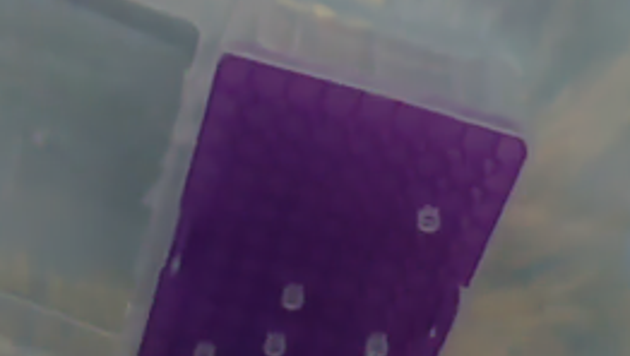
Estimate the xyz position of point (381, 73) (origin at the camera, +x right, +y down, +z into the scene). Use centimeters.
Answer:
(1.9, -3.0, 30.6)

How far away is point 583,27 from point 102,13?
133 millimetres

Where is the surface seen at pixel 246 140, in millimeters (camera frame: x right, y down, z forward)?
(-17, -9, 269)

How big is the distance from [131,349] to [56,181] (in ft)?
0.224

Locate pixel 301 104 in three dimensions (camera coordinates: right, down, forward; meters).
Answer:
(-0.003, -0.018, 0.262)

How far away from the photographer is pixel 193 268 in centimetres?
29.1

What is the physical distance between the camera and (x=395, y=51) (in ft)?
0.990

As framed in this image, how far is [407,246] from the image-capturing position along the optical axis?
0.927 feet

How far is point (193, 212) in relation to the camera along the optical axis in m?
0.281

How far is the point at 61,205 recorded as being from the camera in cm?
33.8

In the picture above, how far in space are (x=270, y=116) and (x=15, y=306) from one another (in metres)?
0.140

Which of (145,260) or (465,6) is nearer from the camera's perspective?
(465,6)

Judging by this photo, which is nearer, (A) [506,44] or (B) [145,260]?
(A) [506,44]

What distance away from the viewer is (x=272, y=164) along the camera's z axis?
272mm

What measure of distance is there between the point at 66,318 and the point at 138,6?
0.116m

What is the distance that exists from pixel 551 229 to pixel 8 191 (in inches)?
6.52

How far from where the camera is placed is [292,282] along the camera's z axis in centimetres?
29.1

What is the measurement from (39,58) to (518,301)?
0.165 m

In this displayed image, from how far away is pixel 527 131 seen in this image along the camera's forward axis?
12.34 inches

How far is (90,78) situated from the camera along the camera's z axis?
31.3 centimetres
